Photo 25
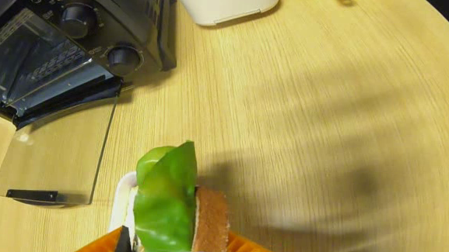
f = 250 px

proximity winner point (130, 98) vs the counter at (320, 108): the counter at (320, 108)
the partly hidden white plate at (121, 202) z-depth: 8 in
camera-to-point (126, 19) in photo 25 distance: 9 in
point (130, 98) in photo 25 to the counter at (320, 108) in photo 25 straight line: 9 in
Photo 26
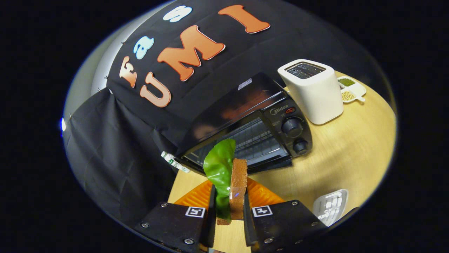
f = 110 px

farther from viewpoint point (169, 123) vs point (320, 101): point (169, 123)
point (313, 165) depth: 8 in
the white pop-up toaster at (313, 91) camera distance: 7 in
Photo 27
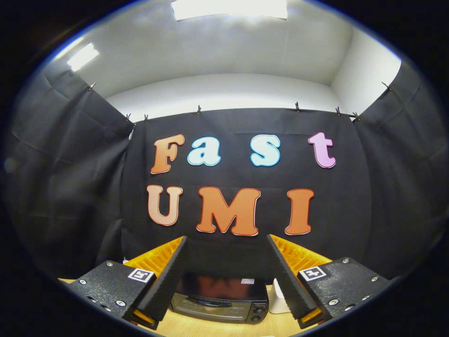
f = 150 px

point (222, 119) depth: 42 in
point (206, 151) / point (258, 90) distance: 59 in
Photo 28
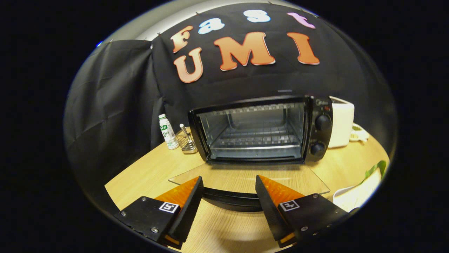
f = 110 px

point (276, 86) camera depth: 22 in
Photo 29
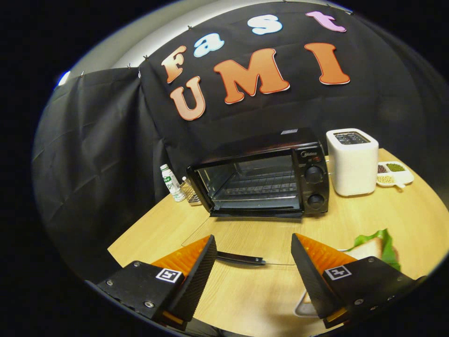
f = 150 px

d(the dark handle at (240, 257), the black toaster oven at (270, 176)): 12 in
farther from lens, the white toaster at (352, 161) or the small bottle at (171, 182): the small bottle
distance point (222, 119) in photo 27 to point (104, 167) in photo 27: 38 in
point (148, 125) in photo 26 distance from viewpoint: 35 in
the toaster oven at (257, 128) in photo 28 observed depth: 16 in
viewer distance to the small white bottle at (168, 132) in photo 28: 17 in
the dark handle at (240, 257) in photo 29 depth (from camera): 9 in
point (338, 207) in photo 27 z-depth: 26 in
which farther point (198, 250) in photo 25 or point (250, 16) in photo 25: point (250, 16) in photo 25
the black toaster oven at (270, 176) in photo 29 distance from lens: 18 in
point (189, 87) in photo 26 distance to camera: 24 in
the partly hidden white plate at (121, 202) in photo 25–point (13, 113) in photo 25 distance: 13 in
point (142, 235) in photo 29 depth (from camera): 19 in
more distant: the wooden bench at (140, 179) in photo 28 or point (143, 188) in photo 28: the wooden bench at (140, 179) in photo 28
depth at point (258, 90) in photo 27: 72 in
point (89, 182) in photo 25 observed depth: 11 in
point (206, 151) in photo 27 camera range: 38 in
